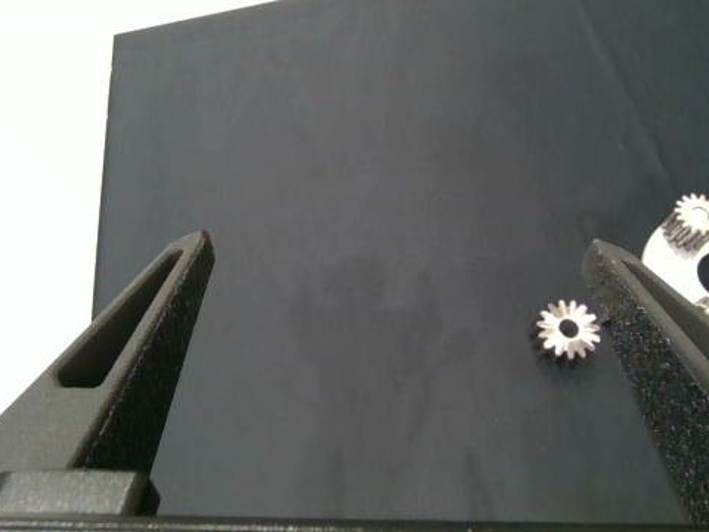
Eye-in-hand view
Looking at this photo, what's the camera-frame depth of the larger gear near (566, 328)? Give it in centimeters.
approx. 40.8 cm
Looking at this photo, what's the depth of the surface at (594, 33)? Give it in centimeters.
approx. 57.7 cm
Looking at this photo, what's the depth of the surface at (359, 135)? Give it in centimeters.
approx. 53.9 cm
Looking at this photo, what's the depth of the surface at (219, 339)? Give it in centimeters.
approx. 45.1 cm
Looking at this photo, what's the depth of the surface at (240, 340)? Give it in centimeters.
approx. 44.9 cm
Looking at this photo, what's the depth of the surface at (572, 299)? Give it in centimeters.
approx. 43.6 cm
